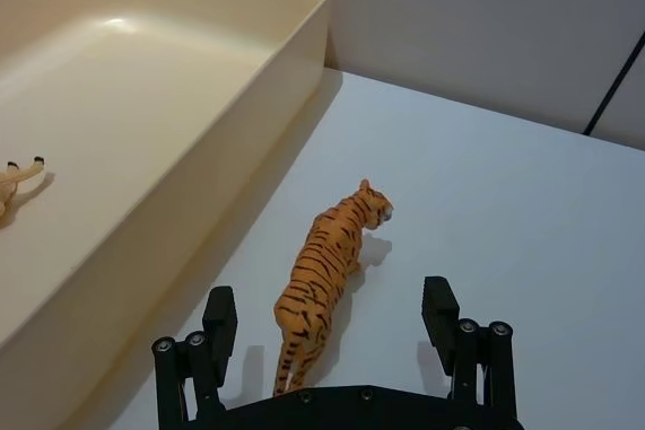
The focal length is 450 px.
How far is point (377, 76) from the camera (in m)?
0.36
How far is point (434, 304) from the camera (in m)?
0.16
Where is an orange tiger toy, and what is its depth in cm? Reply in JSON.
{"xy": [325, 256], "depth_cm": 18.8}
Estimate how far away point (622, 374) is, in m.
0.21
